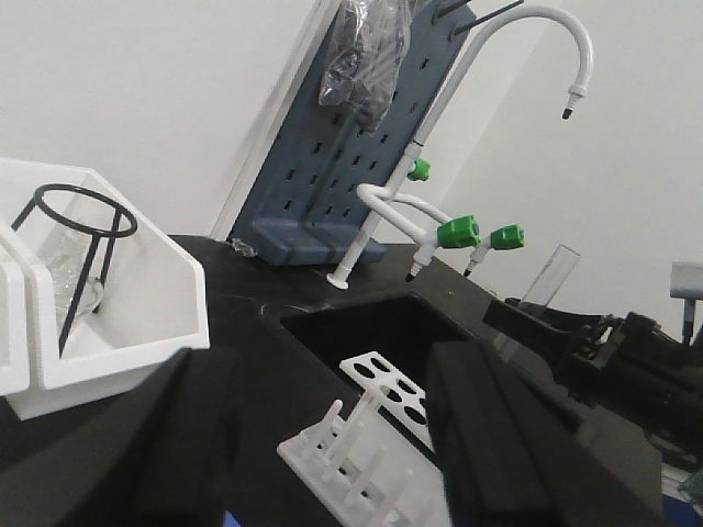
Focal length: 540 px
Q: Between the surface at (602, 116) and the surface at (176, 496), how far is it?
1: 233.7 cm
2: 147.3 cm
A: 2
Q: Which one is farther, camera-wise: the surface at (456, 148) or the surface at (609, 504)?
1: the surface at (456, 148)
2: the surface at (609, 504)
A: 1
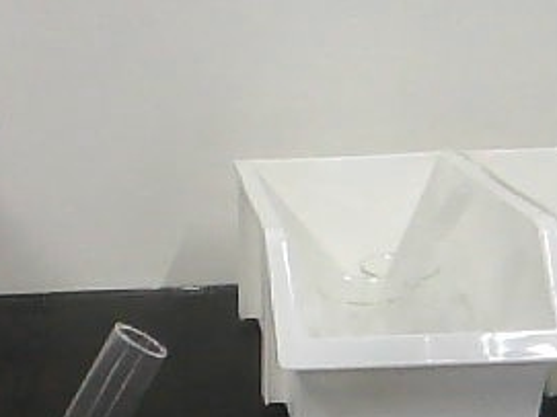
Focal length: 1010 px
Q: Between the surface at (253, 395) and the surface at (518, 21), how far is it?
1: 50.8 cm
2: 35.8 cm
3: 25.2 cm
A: 2
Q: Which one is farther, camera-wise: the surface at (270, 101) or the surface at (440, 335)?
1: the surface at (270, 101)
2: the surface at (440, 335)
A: 1
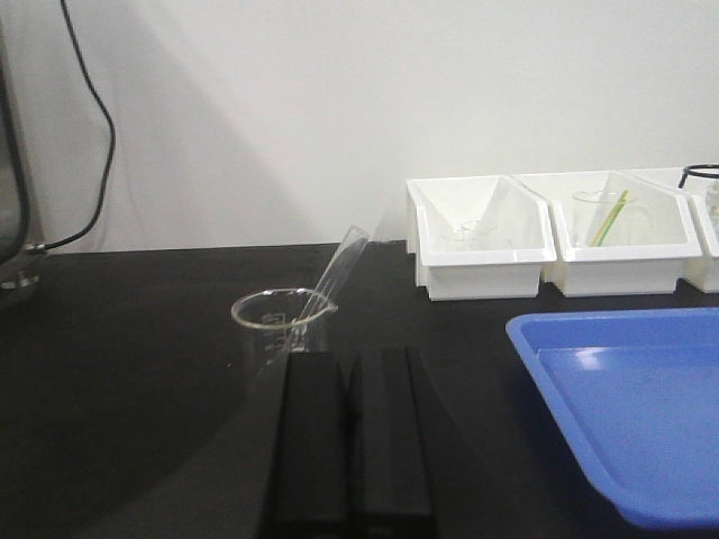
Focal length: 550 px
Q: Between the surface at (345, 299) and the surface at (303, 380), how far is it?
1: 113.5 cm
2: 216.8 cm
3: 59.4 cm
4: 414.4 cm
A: 3
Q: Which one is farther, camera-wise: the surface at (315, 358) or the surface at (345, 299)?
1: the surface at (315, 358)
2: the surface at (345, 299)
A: 2
